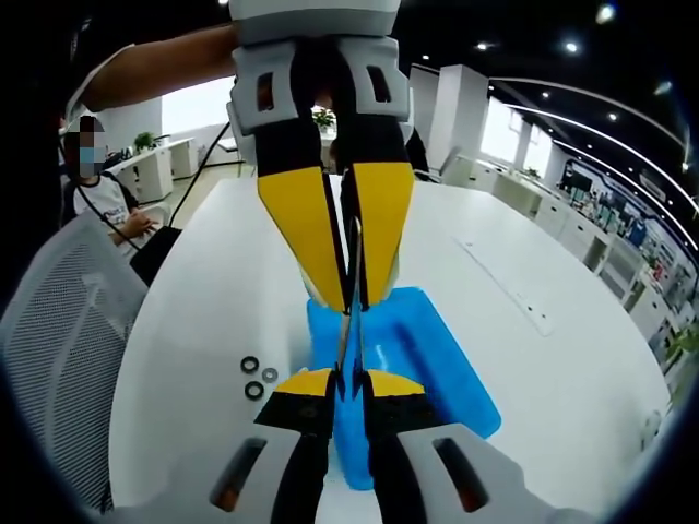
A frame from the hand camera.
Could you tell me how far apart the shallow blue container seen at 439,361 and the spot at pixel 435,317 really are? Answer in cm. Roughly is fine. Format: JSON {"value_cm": 4}
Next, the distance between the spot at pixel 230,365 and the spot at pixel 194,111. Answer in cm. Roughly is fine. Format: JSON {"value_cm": 493}
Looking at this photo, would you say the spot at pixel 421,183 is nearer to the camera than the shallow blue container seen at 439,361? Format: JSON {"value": false}
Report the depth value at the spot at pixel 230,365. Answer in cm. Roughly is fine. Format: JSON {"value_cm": 19}
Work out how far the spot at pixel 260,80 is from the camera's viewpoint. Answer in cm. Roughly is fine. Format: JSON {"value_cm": 7}
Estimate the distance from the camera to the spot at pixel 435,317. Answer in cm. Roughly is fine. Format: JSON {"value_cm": 21}
